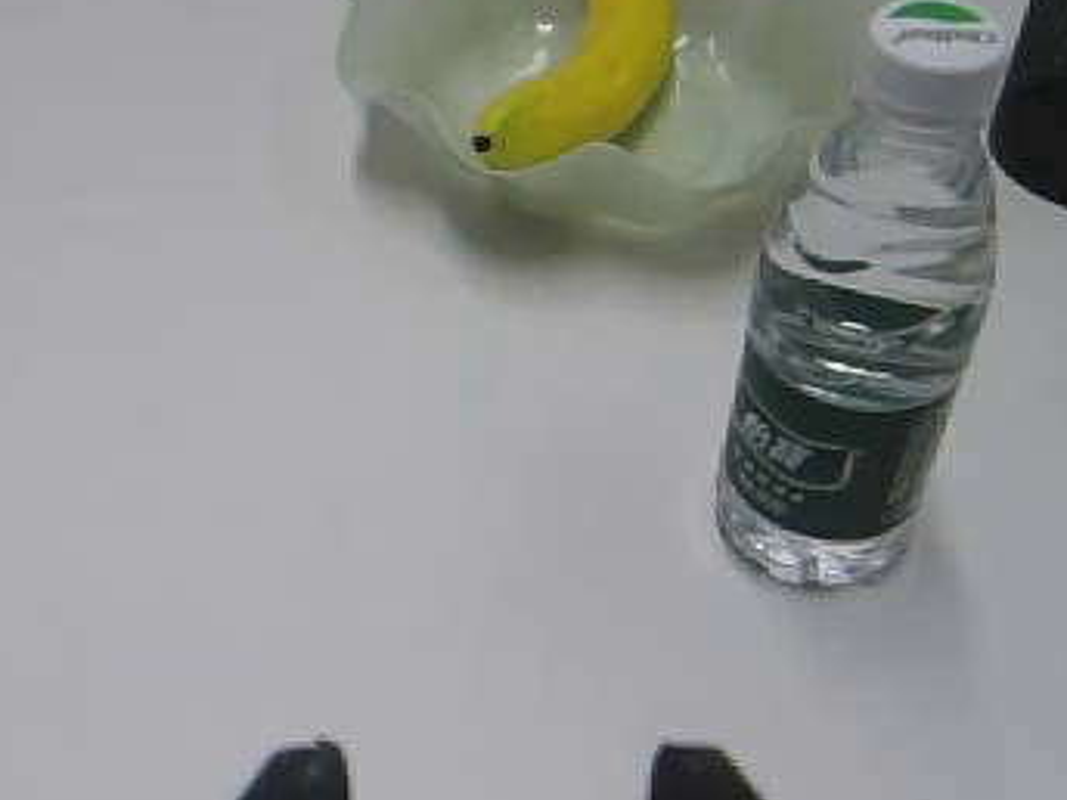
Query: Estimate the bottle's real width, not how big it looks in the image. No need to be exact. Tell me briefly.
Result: About 0.06 m, judging by the image.
